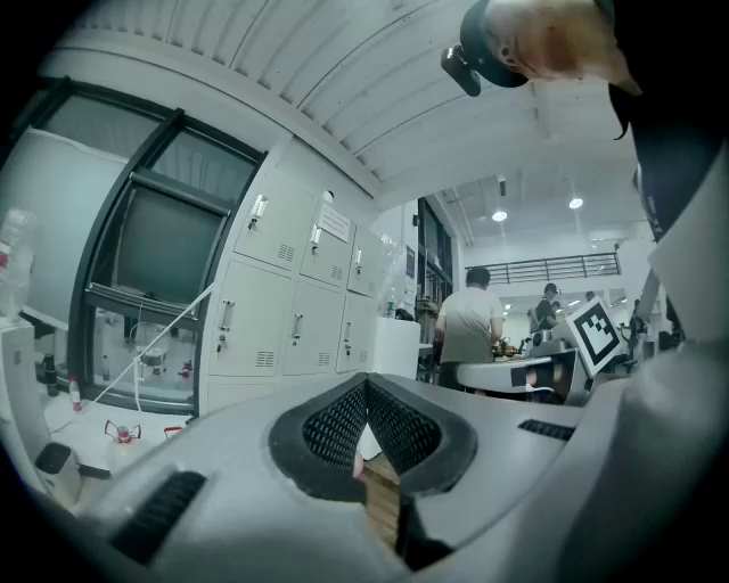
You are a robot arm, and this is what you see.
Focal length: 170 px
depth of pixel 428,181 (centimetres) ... 149.7
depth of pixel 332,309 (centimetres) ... 86.9
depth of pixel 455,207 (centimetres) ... 481.0
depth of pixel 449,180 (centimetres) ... 139.6
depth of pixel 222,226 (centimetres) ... 100.5
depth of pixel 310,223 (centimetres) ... 79.7
